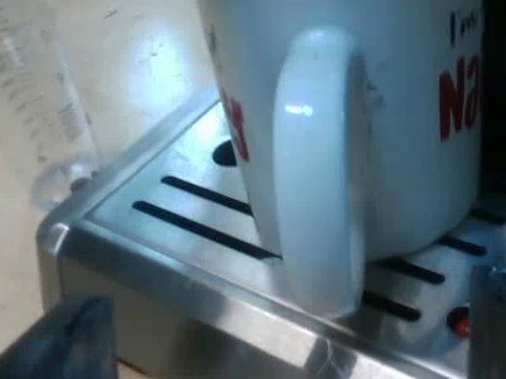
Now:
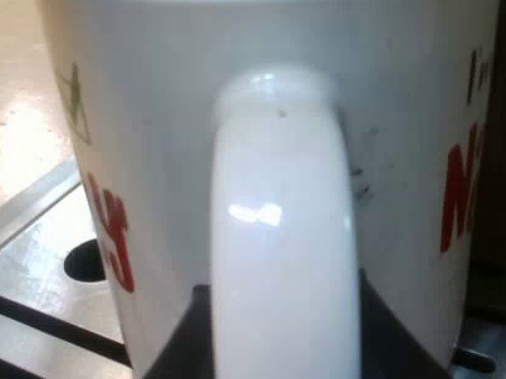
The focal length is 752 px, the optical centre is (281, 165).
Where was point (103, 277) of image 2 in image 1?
[239, 164]
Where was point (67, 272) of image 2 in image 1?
[214, 161]
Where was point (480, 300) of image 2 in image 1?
[504, 178]
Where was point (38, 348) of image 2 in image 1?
[200, 207]
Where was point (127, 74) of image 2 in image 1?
[253, 32]
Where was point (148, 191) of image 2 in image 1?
[267, 101]
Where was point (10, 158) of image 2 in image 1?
[162, 82]
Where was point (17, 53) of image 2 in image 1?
out of view
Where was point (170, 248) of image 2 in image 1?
hidden
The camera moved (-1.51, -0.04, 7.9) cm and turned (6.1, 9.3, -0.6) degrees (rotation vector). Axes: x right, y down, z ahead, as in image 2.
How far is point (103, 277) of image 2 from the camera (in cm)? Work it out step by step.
In image 1: (239, 164)
Lens distortion: small
Corrected for the turn = (239, 164) rotated by (-6.1, -9.3, 0.6) degrees = (113, 244)
Disparity in y = 244 - 277 = -33 px
Pixels from centre = 244 - 165 = 79 px
Depth = (focal length · move down - pixels from centre · move ahead) / disparity = (752 · (-0.04) - 79 · 7.9) / (-33) = (-30.08 - 624.1) / (-33) = -654.18 / (-33) = 19.8 cm
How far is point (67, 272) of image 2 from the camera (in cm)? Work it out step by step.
In image 1: (214, 161)
Lens distortion: small
Corrected for the turn = (214, 161) rotated by (-6.1, -9.3, 0.6) degrees = (87, 241)
Disparity in y = 241 - 272 = -31 px
Pixels from centre = 241 - 165 = 76 px
Depth = (focal length · move down - pixels from centre · move ahead) / disparity = (752 · (-0.04) - 76 · 7.9) / (-31) = (-30.08 - 600.4) / (-31) = -630.48 / (-31) = 20.3 cm
